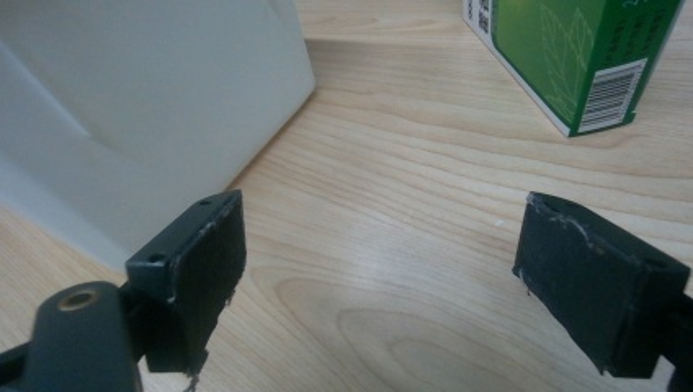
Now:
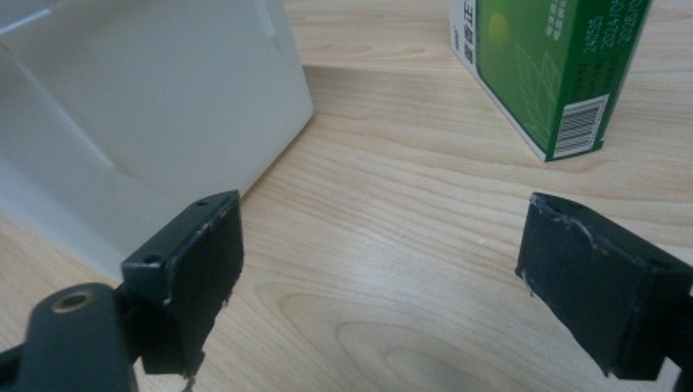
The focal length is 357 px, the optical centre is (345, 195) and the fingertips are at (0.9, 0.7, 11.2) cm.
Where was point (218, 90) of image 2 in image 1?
[210, 57]
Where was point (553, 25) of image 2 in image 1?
out of view
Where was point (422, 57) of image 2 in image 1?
[432, 29]
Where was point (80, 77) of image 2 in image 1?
[50, 34]
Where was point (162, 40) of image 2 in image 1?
out of view
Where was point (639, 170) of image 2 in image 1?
[676, 145]
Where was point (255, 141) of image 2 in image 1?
[252, 115]
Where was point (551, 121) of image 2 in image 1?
[579, 90]
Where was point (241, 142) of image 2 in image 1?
[236, 116]
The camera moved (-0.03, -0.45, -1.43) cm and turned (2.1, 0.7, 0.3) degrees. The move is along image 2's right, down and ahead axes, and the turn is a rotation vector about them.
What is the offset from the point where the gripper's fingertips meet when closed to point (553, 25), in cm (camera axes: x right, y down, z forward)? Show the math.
Same point in image 1: out of view, so can't triangulate
Depth by eye ~ 14.1 cm
Right of the camera = (x - centre x) * depth / focal length = (553 - 345) * 14.1 / 357 = 8.2 cm
Down from the camera = (y - centre y) * depth / focal length = (25 - 195) * 14.1 / 357 = -6.7 cm
Offset = (right, down, depth) - fingertips = (8.2, -6.7, 14.1) - (0.9, 0.7, 11.2) = (7.3, -7.4, 2.9) cm
Between the fingers? no
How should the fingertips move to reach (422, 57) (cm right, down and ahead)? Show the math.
Same point in image 1: (432, 29)
Lens distortion: small, but the point shifts too little to triangulate reliably
Depth by eye ~ 27.8 cm
Right of the camera = (x - centre x) * depth / focal length = (422 - 345) * 27.8 / 357 = 6.0 cm
Down from the camera = (y - centre y) * depth / focal length = (57 - 195) * 27.8 / 357 = -10.7 cm
Offset = (right, down, depth) - fingertips = (6.0, -10.7, 27.8) - (0.9, 0.7, 11.2) = (5.1, -11.4, 16.6) cm
Between the fingers? no
